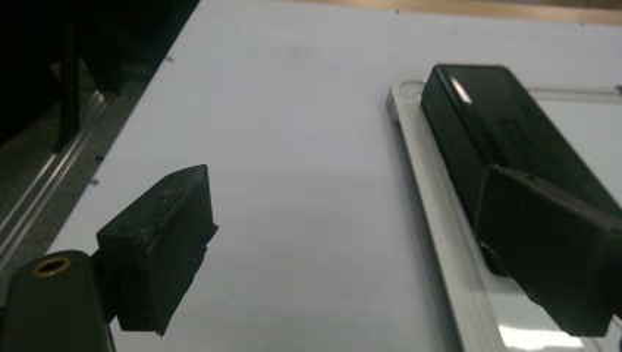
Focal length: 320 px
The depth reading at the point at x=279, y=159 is 7.3 inches.
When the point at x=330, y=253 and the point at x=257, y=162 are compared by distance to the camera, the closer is the point at x=330, y=253.
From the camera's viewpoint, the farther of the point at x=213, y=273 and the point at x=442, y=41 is the point at x=442, y=41.
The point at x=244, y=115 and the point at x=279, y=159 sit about 1.8 inches from each other.
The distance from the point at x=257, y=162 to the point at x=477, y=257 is 4.8 inches.
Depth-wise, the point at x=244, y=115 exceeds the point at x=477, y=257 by 2.6 inches.
